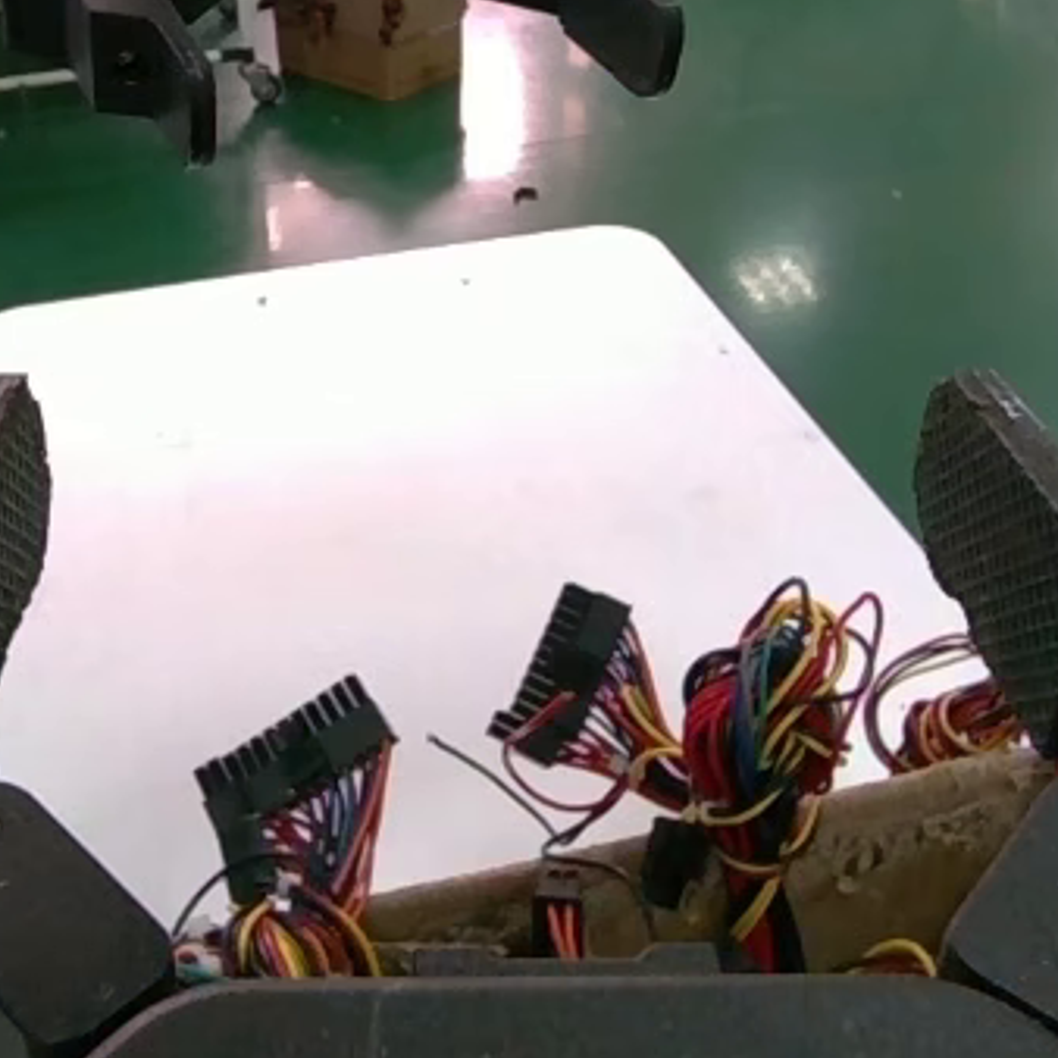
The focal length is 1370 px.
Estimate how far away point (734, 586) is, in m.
0.804
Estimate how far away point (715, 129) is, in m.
2.995
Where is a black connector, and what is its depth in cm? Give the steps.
Pixel: (586, 624)
Edges: (521, 753), (606, 597)
Size in pixels = sqrt((606 - 521)^2 + (753 - 597)^2) = 178 px
True size: about 5.1 cm
Depth = focal length * true size / size in pixels = 1370 * 5.1 / 178 = 39.3 cm
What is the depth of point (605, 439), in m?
0.931
